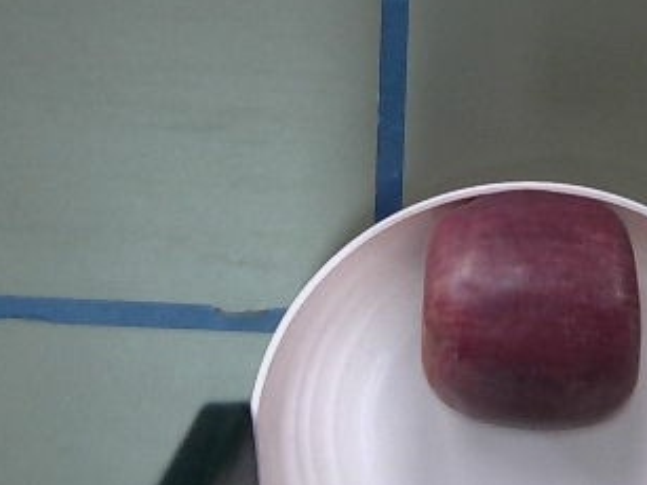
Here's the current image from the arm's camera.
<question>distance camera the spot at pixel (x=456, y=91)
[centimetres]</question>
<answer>Approx. 34.8 cm</answer>
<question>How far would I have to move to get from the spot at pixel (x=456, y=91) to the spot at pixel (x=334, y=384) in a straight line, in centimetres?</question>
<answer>Approx. 11.6 cm</answer>
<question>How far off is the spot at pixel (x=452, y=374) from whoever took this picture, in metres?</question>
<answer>Approx. 0.295 m</answer>
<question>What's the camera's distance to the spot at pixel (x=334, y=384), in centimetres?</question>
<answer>Approx. 37.0 cm</answer>
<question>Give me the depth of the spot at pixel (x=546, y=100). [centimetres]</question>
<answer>Approx. 34.4 cm</answer>
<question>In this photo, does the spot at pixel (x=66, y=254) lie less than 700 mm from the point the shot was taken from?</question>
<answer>Yes</answer>
